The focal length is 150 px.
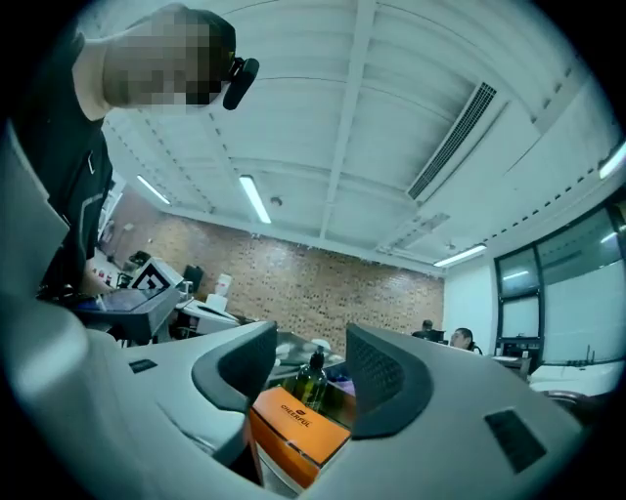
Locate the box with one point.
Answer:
(299,430)

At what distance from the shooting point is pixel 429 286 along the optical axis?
4.259m

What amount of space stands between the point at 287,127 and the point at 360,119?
1.134 metres

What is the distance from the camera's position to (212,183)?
148.68 inches

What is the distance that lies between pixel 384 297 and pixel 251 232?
4.843 meters

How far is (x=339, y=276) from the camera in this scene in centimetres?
436.3

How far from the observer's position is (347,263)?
4524mm

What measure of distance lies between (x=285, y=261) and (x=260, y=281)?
97.3cm

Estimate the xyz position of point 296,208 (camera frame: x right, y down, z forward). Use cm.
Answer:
(-34.3, -115.3, 390.1)

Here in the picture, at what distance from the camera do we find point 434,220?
2.651 meters

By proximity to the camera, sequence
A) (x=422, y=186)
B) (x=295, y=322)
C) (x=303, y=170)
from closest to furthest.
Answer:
(x=422, y=186), (x=303, y=170), (x=295, y=322)

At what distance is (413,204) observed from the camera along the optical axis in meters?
2.504

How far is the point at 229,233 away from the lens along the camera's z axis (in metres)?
4.911

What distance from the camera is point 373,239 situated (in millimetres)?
4158

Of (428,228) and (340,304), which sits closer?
(428,228)

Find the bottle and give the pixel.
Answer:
(314, 380)

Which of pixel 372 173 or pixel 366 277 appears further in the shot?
pixel 366 277

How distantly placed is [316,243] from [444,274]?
4.743m

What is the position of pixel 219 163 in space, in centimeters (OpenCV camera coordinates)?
(-187.4, -182.6, 252.6)
